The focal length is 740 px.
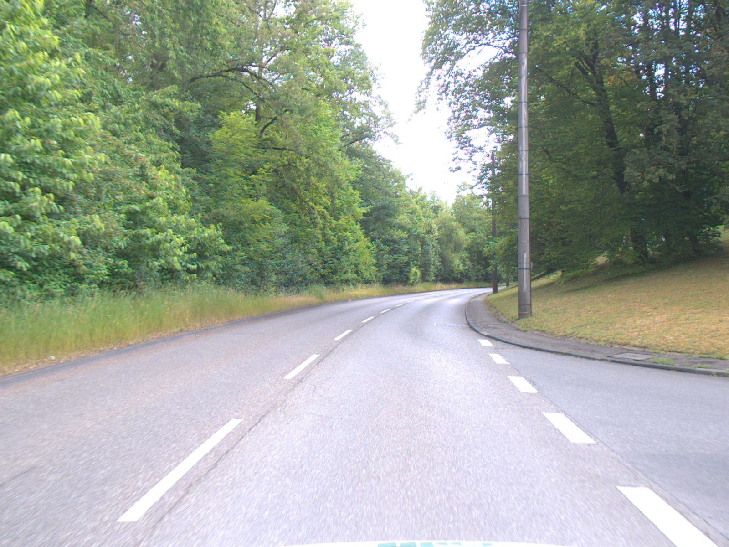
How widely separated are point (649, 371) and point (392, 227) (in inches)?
2108

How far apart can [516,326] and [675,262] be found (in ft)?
32.1

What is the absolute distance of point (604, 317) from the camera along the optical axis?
57.3 feet

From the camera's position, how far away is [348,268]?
47353 millimetres

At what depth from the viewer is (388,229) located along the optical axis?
64.9m

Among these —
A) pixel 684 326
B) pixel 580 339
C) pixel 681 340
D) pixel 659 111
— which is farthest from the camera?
pixel 659 111

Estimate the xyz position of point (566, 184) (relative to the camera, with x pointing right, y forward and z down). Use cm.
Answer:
(726, 2617, -304)

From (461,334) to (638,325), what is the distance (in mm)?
4638

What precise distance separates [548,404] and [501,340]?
809cm

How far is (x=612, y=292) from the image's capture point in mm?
22480

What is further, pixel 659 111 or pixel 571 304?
pixel 659 111

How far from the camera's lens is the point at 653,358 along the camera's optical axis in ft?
41.4

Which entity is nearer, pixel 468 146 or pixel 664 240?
pixel 664 240

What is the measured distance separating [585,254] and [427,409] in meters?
19.9

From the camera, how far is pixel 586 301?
21145mm

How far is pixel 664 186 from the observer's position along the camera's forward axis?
87.5 ft

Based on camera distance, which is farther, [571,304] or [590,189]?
[590,189]

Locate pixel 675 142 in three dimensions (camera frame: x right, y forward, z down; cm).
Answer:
(1128, 2620, -451)

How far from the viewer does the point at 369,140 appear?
59.8 metres

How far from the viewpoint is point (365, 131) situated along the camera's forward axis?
60892 millimetres

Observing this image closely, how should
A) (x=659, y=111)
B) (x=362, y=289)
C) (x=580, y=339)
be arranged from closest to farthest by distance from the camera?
(x=580, y=339) < (x=659, y=111) < (x=362, y=289)

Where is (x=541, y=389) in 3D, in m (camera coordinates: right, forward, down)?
(2.48, 10.22, 1.55)

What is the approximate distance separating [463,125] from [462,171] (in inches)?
86.4
